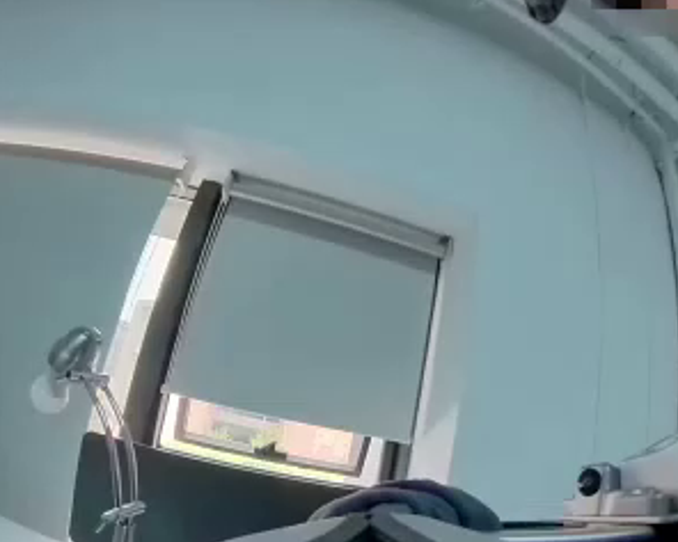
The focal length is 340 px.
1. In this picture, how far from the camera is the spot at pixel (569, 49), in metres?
Depth: 1.285 metres.
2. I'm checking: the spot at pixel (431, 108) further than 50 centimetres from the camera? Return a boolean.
true
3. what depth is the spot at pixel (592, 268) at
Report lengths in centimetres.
Roughly 101.3 centimetres.
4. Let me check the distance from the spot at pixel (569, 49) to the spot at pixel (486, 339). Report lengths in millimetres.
Best guess: 1435 millimetres.
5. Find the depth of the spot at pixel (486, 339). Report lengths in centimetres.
Somewhere near 82.6 centimetres.
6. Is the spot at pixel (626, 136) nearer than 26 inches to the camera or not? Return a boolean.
false
